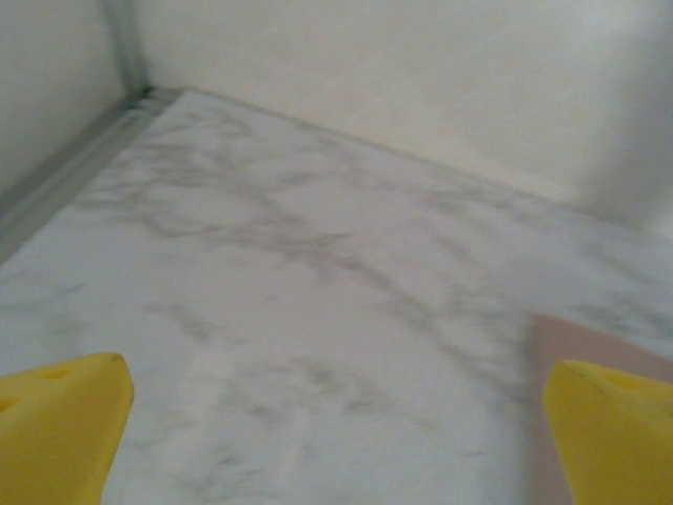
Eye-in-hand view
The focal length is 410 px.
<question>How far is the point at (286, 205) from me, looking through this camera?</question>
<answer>Approximately 475 millimeters.</answer>
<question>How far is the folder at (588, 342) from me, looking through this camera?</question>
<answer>Approximately 419 millimeters.</answer>
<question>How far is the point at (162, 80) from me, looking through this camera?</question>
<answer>Approximately 588 millimeters.</answer>
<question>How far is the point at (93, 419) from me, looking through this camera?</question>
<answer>Approximately 81 millimeters.</answer>
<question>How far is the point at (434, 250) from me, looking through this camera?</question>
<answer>Approximately 466 millimeters.</answer>
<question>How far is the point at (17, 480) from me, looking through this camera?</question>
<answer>Approximately 63 millimeters.</answer>
